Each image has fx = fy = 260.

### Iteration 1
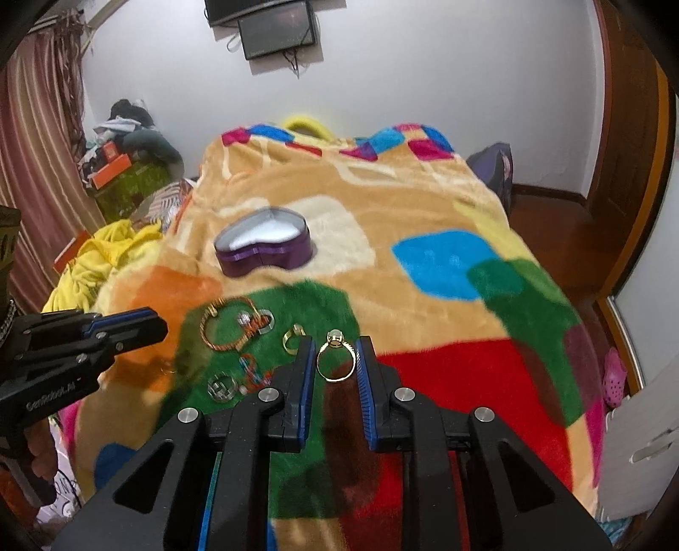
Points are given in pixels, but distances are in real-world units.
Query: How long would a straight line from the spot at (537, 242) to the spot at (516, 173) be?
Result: They're about 57.1 centimeters apart.
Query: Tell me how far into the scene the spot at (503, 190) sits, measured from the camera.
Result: It's roughly 111.6 centimeters from the lens.

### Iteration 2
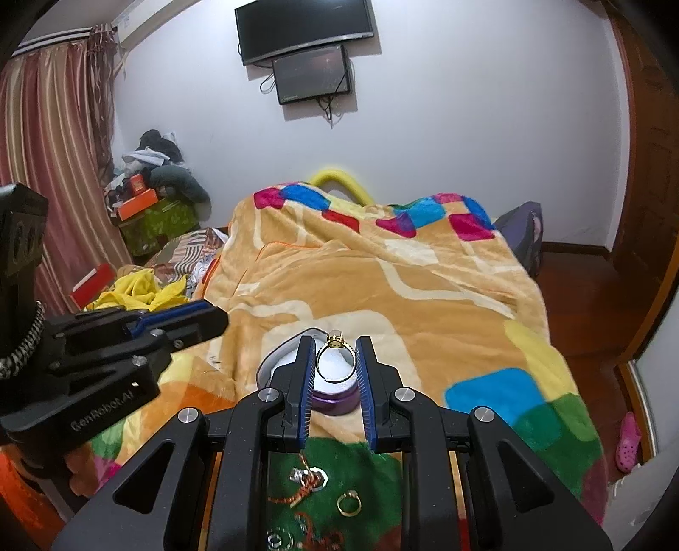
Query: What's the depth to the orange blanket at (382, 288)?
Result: Estimated at 35.3 centimeters.
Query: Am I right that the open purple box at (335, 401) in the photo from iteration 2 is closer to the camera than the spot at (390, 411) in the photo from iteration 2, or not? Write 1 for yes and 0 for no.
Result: 0

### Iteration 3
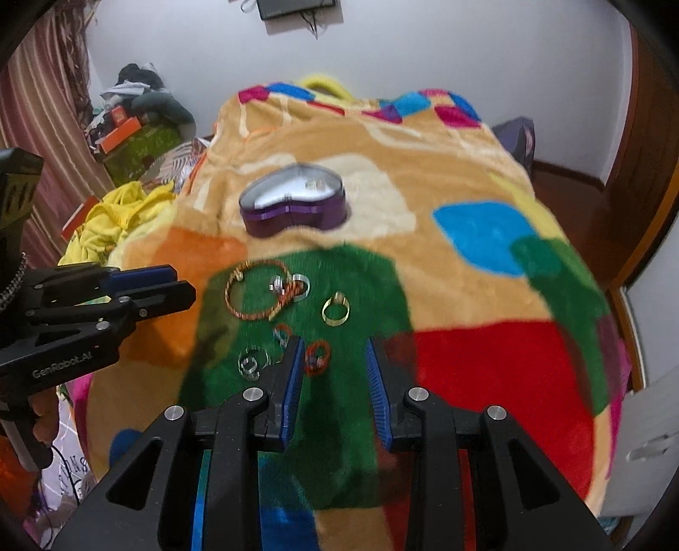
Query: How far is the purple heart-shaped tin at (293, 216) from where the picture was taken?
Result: 22.9 centimeters.
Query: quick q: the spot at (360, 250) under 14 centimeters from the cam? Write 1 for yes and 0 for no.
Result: 0
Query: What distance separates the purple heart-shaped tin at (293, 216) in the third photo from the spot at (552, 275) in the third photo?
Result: My estimate is 23.3 centimeters.
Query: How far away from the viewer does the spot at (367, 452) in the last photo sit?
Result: It's about 11.1 centimeters away.

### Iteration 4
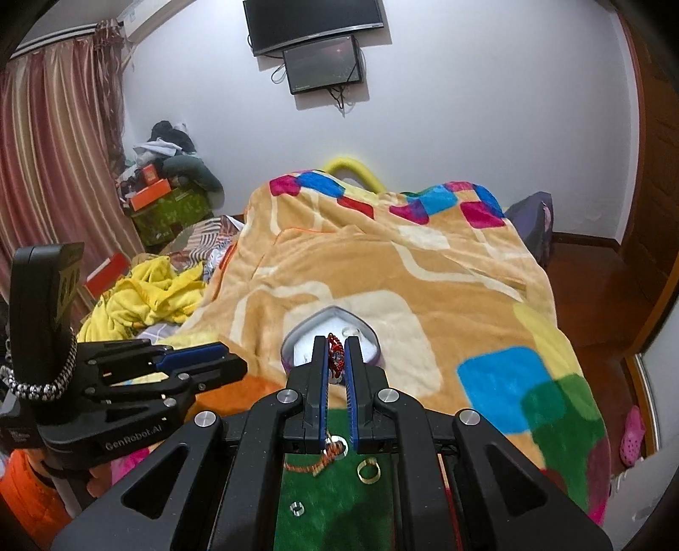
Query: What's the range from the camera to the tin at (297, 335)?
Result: I'd say 28.8 centimeters.
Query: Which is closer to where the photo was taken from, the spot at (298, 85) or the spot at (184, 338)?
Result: The nearer one is the spot at (184, 338).
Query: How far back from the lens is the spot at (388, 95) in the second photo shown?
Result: It's about 109.3 centimeters away.
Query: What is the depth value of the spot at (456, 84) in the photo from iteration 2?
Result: The depth is 95.7 centimeters.
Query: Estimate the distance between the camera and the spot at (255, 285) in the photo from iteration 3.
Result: 20.1 centimeters from the camera.
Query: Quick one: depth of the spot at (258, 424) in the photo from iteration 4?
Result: Approximately 6.4 centimeters.
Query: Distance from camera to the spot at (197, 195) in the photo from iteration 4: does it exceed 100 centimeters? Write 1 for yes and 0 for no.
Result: 1
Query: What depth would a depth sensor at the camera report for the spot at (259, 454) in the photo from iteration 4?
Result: Its depth is about 5.4 centimeters.
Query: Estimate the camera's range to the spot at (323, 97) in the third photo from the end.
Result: Approximately 113.4 centimeters.
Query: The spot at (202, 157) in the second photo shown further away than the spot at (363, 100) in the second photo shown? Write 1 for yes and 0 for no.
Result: 1
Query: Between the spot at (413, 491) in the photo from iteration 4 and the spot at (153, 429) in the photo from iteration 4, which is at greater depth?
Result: The spot at (153, 429) in the photo from iteration 4, by depth.
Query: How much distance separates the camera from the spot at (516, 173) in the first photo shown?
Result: 131.6 centimeters from the camera.
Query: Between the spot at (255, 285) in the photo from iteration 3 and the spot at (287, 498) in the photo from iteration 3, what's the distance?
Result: ~15.3 centimeters
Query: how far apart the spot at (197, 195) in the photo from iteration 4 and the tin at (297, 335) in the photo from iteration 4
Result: Estimated: 177.1 centimeters.
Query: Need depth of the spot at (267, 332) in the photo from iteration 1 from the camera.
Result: 19.5 centimeters, roughly.
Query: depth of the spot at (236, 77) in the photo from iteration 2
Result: The camera is 114.5 centimeters from the spot at (236, 77) in the photo from iteration 2.
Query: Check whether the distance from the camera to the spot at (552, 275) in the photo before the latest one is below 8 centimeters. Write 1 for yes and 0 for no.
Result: 0
